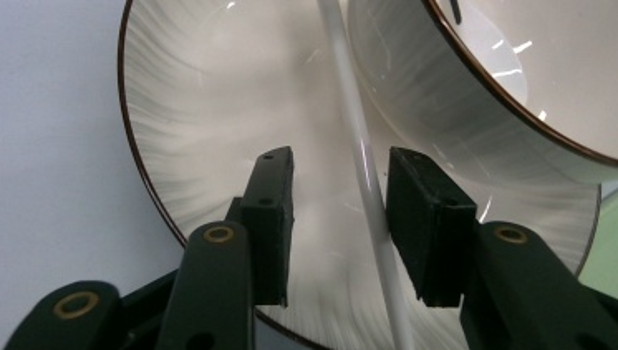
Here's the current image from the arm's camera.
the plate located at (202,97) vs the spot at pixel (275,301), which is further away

the plate located at (202,97)

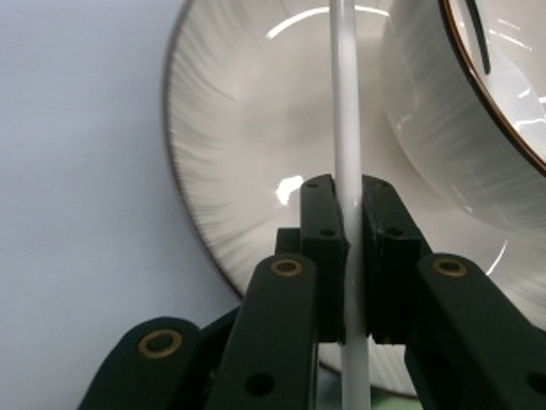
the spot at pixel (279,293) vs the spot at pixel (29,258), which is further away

the spot at pixel (29,258)

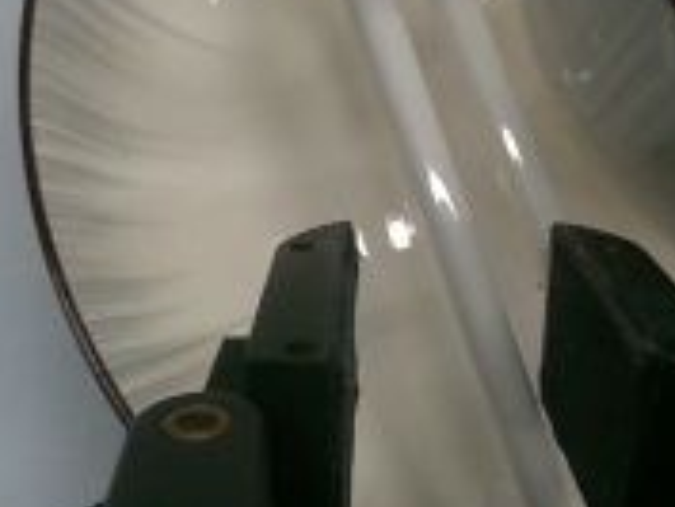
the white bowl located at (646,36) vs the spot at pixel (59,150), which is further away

the spot at pixel (59,150)

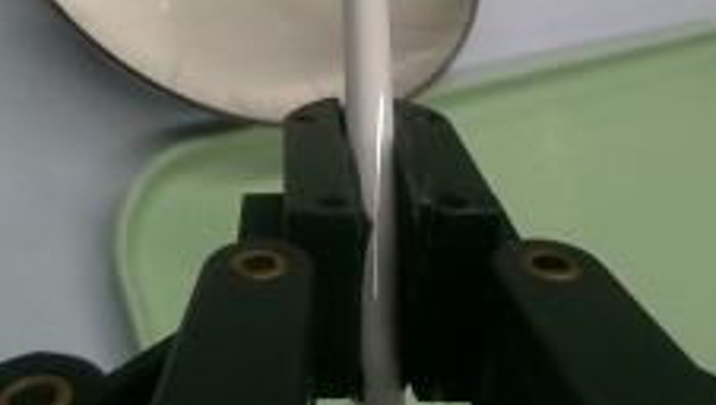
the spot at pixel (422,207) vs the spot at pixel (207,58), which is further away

the spot at pixel (207,58)

